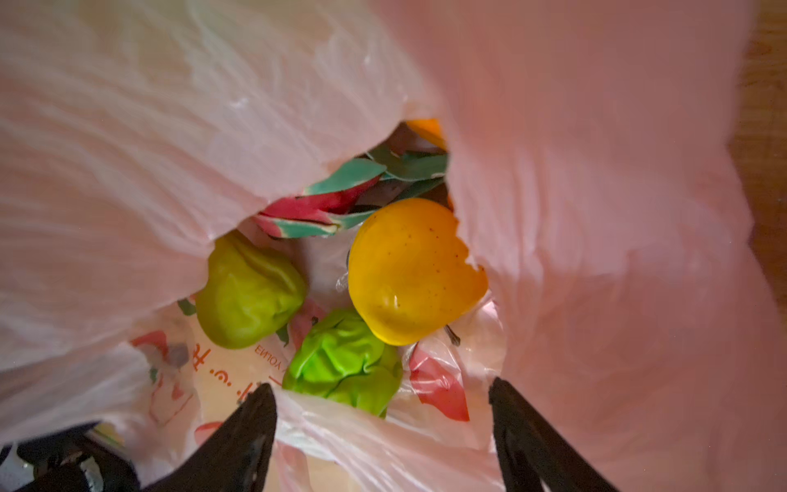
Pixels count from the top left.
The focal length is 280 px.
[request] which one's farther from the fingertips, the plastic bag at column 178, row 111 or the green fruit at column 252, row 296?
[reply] The green fruit
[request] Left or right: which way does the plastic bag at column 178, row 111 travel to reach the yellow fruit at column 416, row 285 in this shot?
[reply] Right
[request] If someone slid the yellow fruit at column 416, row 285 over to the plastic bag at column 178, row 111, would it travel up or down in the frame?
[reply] Up
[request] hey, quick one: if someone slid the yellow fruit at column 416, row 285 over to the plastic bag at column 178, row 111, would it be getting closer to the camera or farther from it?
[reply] Closer
